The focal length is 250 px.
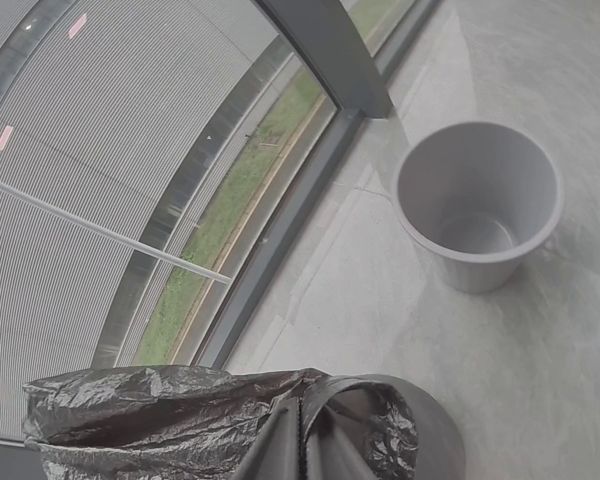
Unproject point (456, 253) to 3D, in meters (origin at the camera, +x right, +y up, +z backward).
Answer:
(0.180, -0.012, -0.262)

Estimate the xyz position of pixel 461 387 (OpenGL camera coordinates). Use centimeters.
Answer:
(30.0, -26.1, -36.2)

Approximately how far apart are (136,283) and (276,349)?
39.9cm

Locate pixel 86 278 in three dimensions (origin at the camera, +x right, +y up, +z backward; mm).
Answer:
(-486, -75, -459)

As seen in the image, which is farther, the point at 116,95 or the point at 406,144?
the point at 406,144

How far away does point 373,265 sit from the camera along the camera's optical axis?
1.889 ft

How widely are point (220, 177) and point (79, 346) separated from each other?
0.567 m

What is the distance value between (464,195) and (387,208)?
0.205 m

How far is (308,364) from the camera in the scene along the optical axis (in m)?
0.557

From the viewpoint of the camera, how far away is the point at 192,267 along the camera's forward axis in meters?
0.643

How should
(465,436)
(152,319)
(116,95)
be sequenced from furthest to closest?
1. (152,319)
2. (116,95)
3. (465,436)

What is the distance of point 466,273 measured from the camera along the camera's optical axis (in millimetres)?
331

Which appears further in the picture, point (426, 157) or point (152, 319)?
point (152, 319)

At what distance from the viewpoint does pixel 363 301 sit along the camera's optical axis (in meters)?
0.553

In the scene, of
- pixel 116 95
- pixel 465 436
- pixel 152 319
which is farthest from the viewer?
pixel 152 319

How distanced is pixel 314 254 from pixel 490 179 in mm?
454

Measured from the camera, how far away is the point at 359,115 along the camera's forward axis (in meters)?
0.768

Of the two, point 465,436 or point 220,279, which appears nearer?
point 465,436

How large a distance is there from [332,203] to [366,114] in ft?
1.091

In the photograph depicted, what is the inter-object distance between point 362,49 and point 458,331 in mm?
716

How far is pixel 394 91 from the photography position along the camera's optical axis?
0.774 metres

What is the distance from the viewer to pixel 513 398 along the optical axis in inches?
11.78

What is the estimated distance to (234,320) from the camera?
27.40 inches
